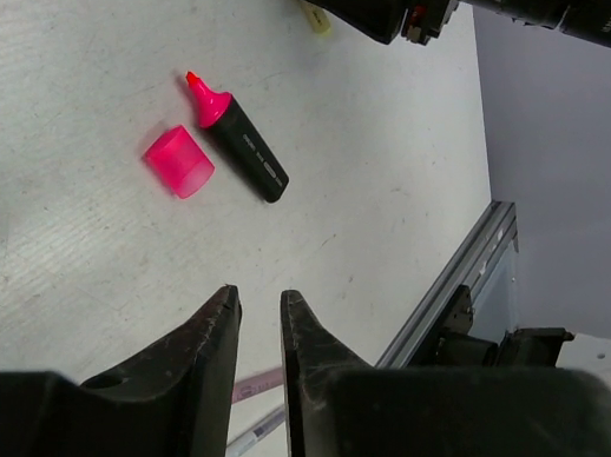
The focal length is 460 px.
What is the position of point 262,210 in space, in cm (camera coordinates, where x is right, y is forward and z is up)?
(-2.9, 31.1, 1.2)

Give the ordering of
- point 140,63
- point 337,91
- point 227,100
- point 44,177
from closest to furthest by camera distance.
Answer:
point 44,177
point 140,63
point 227,100
point 337,91

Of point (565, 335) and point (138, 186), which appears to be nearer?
point (138, 186)

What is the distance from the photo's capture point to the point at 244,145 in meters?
0.274

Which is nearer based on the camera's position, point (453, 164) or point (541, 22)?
point (541, 22)

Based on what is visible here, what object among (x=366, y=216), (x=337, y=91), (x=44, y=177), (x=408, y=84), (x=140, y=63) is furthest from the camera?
(x=408, y=84)

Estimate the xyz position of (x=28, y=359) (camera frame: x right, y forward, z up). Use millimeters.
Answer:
(-127, 201, -60)

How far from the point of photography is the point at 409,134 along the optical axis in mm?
460

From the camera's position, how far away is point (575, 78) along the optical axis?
0.583 m

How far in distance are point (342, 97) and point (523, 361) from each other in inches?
12.69

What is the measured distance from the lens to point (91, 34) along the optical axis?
21.2 cm

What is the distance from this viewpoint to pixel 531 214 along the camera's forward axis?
0.715 meters

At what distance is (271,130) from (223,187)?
57 millimetres

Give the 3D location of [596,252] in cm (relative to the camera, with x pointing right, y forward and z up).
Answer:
(42.0, 69.2, -3.6)

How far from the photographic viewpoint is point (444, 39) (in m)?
0.496

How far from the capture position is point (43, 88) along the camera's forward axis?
0.647 feet

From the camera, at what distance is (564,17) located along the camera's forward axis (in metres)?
0.239

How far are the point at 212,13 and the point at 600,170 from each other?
56.8 centimetres

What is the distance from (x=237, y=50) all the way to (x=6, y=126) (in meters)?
0.143

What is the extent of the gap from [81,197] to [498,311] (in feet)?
2.224

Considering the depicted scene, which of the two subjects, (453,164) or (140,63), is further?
(453,164)

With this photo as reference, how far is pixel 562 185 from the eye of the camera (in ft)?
2.181

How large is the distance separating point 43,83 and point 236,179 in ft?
0.402
